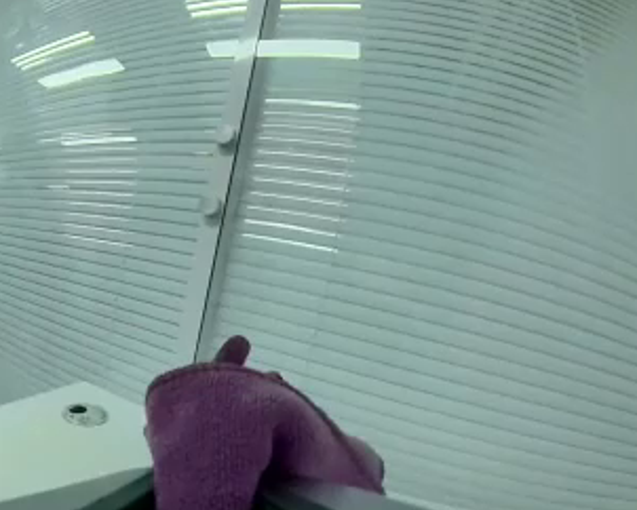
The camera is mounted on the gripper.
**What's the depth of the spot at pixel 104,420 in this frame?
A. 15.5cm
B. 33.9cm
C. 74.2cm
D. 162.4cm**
B

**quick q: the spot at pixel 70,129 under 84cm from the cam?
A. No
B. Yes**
B

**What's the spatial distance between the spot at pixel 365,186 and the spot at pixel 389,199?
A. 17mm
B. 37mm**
B

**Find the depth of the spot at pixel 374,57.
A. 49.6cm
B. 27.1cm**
A

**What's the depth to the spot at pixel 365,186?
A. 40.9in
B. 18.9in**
B

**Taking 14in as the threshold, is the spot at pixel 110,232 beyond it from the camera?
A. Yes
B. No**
A

